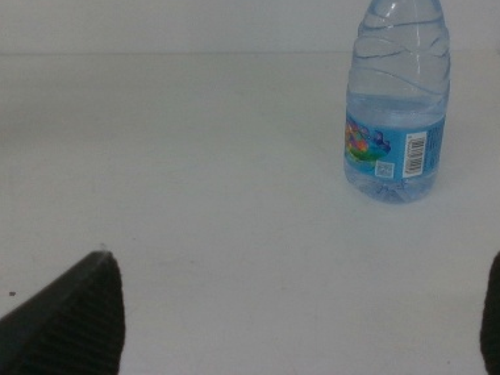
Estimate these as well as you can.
**How much lateral travel brings the tool tip in line with the bottle at pixel (x=399, y=73)? Round it.**
right 7 cm

**Ignoring left-right and up-down, how far ahead of the fingers along the gripper's pointing direction is the bottle at pixel (x=399, y=73)? Round it.**
25 cm

